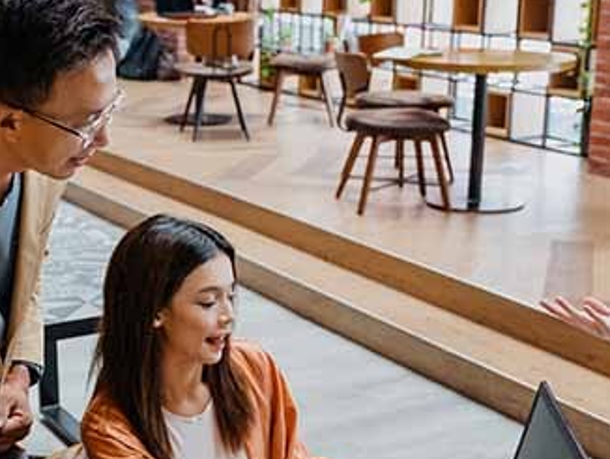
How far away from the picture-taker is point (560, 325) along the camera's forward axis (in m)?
4.54

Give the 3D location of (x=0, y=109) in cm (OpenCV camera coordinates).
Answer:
(-41, -16, 164)

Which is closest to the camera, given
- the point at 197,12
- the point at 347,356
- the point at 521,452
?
the point at 521,452

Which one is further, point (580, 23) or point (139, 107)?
point (139, 107)

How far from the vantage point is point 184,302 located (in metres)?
1.95

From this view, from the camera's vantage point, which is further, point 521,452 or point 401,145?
point 401,145

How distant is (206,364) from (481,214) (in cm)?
428

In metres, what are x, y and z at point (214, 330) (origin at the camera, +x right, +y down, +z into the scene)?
(-0.15, 0.17, 1.95)

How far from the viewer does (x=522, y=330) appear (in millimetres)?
4794

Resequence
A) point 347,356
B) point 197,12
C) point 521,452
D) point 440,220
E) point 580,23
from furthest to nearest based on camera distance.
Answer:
1. point 197,12
2. point 580,23
3. point 440,220
4. point 347,356
5. point 521,452

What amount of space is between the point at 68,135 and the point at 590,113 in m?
5.94

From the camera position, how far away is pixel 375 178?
23.1 feet

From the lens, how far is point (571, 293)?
190 inches

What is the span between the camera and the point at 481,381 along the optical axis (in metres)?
4.49

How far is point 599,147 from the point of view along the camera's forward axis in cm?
693

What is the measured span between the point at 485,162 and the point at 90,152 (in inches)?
230

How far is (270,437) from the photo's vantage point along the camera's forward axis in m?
2.09

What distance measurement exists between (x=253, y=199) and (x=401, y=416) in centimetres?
254

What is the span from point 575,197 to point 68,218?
3.14 meters

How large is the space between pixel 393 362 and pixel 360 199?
1.57 meters

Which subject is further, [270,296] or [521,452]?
[270,296]

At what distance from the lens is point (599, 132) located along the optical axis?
6892 millimetres

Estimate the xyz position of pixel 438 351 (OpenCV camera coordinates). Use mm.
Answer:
(527, 481, 4695)
